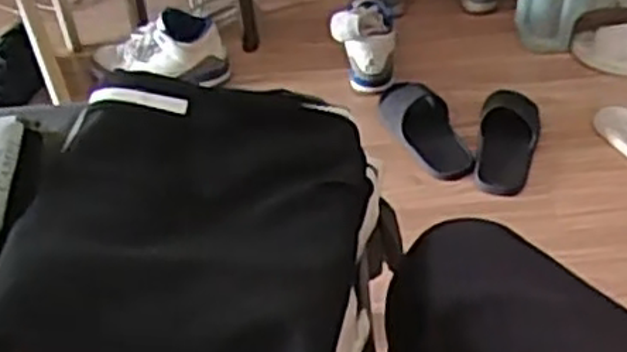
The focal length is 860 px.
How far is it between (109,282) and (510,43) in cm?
130.2

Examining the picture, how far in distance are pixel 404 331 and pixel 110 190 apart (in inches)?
10.31

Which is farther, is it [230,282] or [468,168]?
[468,168]

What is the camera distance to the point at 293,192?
0.700 meters

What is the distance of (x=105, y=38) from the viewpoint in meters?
1.869

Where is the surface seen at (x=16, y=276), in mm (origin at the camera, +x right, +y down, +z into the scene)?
(-208, 70, 625)

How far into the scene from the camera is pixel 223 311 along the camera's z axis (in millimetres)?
605

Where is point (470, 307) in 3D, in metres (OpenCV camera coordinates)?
(0.113, 0.094, 0.615)

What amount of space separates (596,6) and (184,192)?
1166 mm

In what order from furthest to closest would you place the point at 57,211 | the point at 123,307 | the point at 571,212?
the point at 571,212 > the point at 57,211 > the point at 123,307

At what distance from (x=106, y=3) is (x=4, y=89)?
35.6 centimetres

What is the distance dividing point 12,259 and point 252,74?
1207mm

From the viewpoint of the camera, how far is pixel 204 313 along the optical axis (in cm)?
60.6

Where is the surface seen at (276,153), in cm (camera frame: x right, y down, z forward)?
(-3.2, -1.9, 73.5)

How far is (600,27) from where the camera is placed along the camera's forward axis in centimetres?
166.8

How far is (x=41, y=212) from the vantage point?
667 mm

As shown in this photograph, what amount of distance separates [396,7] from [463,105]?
329 millimetres

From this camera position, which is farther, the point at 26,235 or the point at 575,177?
the point at 575,177

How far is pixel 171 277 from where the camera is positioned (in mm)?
626

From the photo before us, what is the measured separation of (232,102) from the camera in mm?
768

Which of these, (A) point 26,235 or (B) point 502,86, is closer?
(A) point 26,235

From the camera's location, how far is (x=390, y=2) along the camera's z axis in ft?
6.018

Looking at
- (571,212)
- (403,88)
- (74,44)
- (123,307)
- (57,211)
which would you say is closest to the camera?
(123,307)
